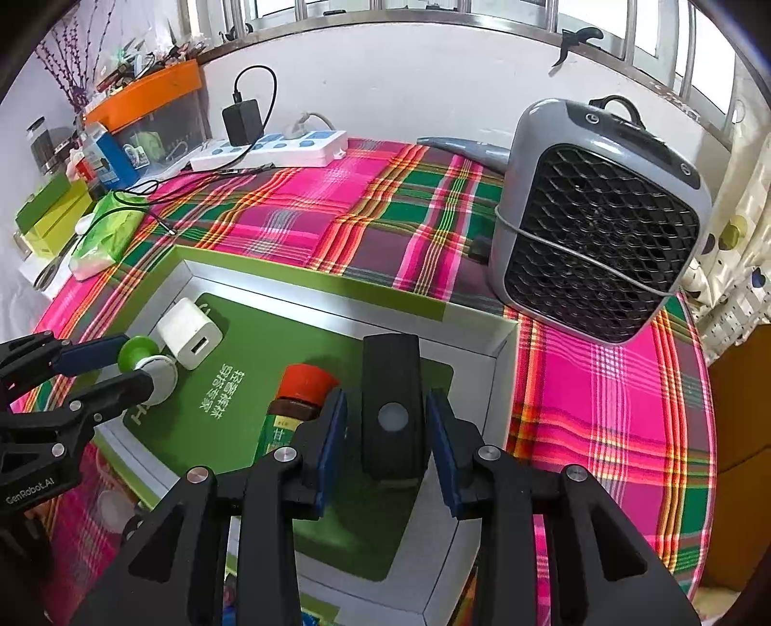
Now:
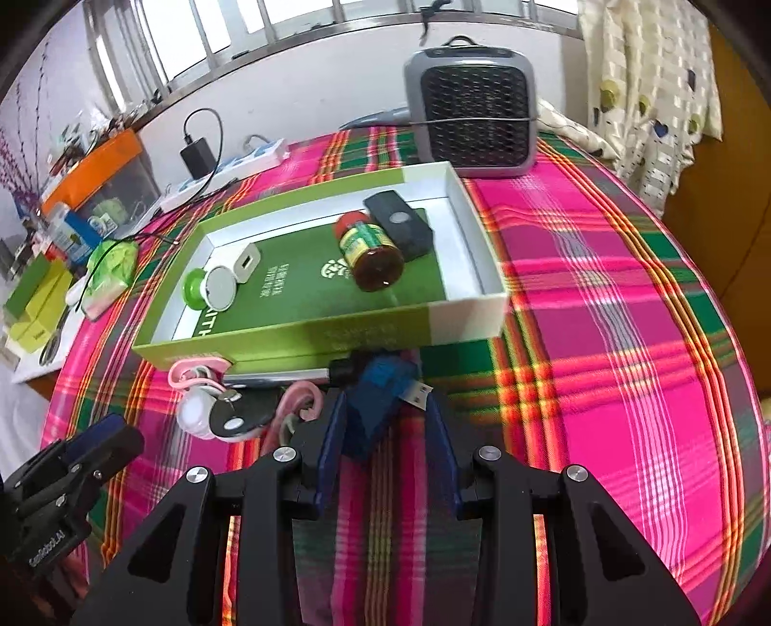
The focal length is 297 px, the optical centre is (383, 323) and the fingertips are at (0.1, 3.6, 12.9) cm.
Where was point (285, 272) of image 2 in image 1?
[236, 387]
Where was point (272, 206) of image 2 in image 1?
[258, 269]
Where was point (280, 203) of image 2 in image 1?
[268, 271]
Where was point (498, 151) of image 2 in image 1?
[598, 318]
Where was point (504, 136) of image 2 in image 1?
[620, 303]
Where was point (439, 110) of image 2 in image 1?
[549, 222]
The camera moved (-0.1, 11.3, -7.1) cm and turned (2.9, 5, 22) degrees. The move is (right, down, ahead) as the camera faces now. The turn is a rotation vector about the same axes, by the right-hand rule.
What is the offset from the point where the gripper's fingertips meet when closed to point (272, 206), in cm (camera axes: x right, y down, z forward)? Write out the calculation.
In image 1: (258, 269)
Lens distortion: too large to triangulate
Estimated depth ≈ 23.3 cm
Right of the camera ≈ -9.8 cm
Down from the camera ≈ -10.2 cm
From the fingertips = (right, down, depth) - fingertips = (-9.8, -10.2, 23.3) - (0.1, 3.6, 12.9) = (-9.9, -13.8, 10.4) cm
Between the fingers? no
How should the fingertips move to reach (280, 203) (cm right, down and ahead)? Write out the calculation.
In image 1: (268, 271)
Lens distortion: too large to triangulate
Estimated depth ≈ 23.2 cm
Right of the camera ≈ -9.0 cm
Down from the camera ≈ -10.4 cm
From the fingertips = (right, down, depth) - fingertips = (-9.0, -10.4, 23.2) - (0.1, 3.6, 12.9) = (-9.1, -14.0, 10.3) cm
Between the fingers? no
